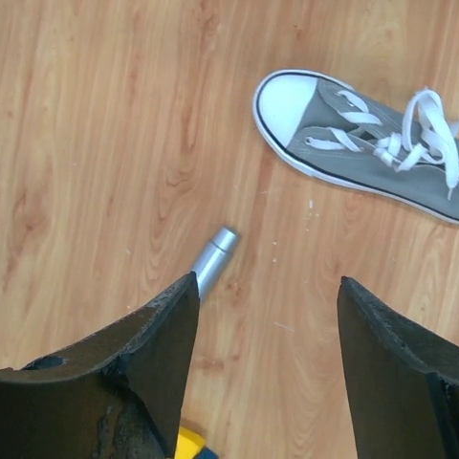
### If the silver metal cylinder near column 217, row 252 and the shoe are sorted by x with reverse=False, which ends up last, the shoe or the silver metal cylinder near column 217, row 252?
The shoe

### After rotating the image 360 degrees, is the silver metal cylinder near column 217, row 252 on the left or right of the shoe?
Left

